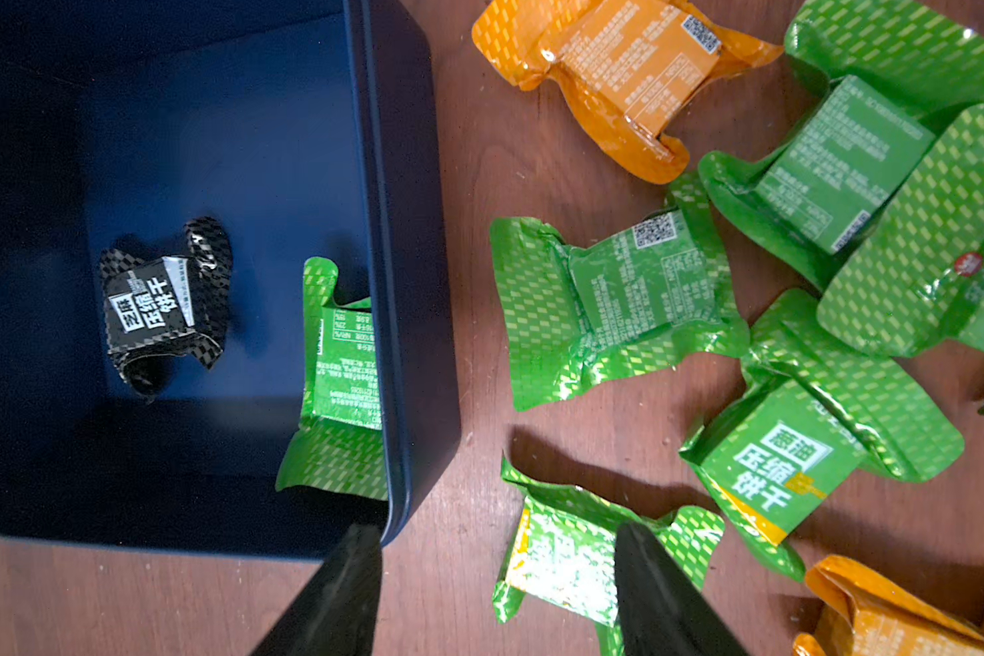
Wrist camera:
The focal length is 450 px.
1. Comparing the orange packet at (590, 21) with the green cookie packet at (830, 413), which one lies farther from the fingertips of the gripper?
orange packet
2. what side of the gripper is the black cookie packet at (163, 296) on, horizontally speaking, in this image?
left
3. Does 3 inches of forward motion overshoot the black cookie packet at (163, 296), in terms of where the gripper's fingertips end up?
no
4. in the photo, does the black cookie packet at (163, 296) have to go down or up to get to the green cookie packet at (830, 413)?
down
